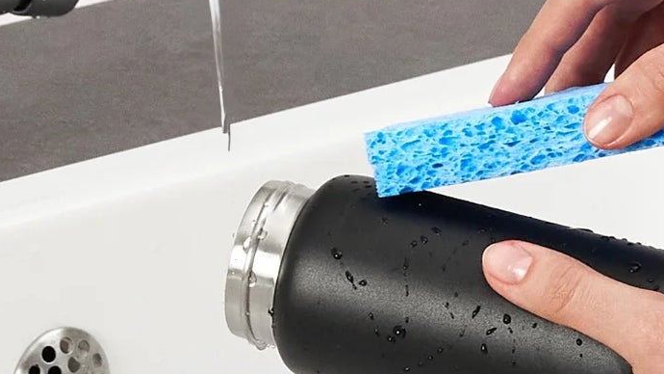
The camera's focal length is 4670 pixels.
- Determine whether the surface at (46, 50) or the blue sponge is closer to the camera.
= blue sponge
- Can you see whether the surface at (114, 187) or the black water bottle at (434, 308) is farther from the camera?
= surface at (114, 187)
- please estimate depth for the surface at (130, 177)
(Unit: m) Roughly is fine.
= 1.8
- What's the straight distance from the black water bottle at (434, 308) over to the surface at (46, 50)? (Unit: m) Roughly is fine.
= 0.5
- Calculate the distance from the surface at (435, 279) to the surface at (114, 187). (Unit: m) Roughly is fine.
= 0.3
